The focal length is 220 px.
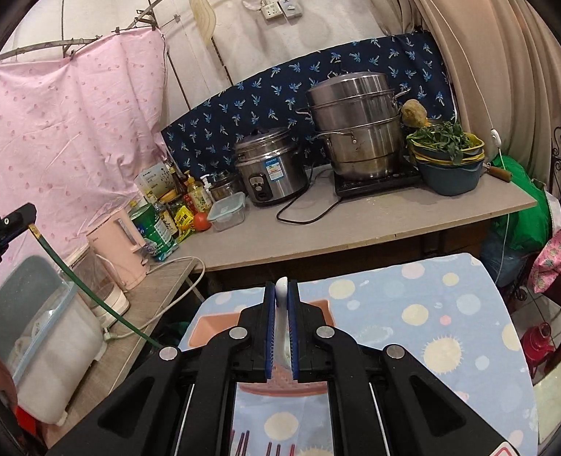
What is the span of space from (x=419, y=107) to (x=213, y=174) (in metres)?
1.05

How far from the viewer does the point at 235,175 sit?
1039 millimetres

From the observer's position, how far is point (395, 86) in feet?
2.41

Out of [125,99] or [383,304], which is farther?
[125,99]

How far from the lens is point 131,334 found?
0.42 meters

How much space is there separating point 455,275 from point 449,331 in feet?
0.42

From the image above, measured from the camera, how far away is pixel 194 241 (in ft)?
2.73

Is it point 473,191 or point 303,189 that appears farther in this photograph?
point 303,189

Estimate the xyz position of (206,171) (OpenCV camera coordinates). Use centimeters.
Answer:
(-40.9, -31.5, 118.3)

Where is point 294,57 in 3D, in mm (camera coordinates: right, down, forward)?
(63, -809, 848)

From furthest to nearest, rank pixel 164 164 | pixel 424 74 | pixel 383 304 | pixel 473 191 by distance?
pixel 164 164, pixel 424 74, pixel 473 191, pixel 383 304

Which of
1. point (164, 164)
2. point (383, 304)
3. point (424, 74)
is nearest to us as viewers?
point (383, 304)

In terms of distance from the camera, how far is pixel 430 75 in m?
0.60

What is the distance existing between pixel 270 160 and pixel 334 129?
0.827 ft

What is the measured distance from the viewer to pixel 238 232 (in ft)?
2.51

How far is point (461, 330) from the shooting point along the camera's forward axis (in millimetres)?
239

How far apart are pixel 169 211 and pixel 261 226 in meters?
0.50

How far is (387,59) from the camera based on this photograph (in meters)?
0.68

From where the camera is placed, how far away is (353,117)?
545 millimetres

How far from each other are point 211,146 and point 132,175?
43.8 cm

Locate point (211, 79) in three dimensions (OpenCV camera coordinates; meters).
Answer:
(-0.364, -0.780, 0.960)

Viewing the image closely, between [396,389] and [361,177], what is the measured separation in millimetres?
675

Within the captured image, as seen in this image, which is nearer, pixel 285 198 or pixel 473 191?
pixel 473 191
